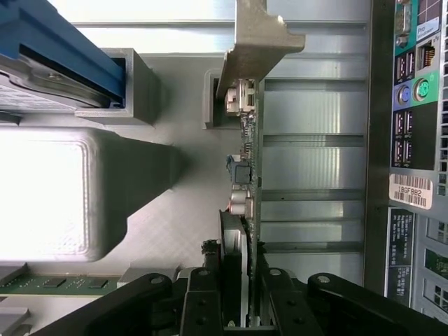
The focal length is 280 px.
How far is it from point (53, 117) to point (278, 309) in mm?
188

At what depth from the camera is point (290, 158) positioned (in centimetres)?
20.0

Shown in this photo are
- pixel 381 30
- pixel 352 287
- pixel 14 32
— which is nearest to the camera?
pixel 14 32

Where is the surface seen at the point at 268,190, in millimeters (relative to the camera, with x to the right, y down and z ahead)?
(33, 14, 202)

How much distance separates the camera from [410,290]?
18.9 centimetres

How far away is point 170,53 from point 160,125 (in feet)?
0.17

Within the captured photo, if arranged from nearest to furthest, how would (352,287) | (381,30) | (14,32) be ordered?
(14,32) < (352,287) < (381,30)

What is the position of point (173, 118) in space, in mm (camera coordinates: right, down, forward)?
(-35, -37, 193)

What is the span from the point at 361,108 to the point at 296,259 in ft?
0.39

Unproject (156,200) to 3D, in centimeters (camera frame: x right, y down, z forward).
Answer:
(-4.8, 2.1, 19.7)

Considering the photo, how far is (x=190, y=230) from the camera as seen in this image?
19.9cm

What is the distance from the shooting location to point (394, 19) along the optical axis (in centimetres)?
17.3

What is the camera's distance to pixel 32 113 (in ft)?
0.60

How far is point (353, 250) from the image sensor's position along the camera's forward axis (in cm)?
20.3

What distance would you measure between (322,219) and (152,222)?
0.406 feet

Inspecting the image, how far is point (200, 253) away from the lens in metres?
0.20

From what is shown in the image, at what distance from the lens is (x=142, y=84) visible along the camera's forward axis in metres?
0.17

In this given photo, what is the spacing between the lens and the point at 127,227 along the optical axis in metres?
0.07

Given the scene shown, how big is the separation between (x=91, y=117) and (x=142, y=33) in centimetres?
7.7

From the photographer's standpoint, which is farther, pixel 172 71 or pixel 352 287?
pixel 172 71

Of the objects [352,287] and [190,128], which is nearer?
[352,287]

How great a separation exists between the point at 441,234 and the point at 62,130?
204mm
